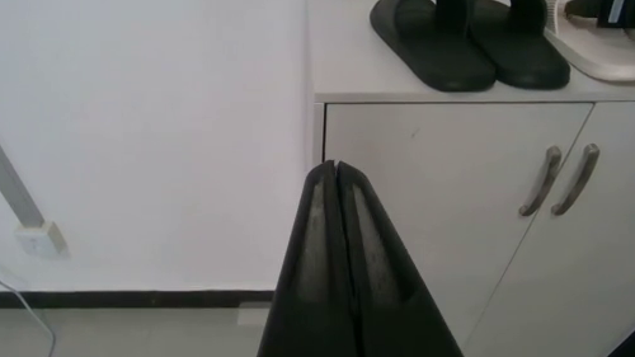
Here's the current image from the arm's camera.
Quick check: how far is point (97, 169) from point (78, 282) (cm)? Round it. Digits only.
40
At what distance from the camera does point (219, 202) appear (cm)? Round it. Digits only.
87
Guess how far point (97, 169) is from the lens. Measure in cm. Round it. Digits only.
80
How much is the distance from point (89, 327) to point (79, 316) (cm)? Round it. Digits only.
5
